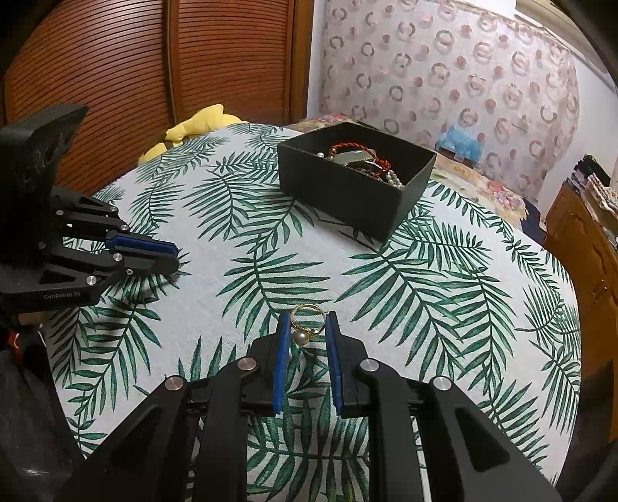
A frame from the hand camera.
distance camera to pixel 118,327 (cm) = 13.7
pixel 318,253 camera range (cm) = 19.3
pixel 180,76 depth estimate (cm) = 62.9
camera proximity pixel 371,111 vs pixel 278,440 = pixel 278,440
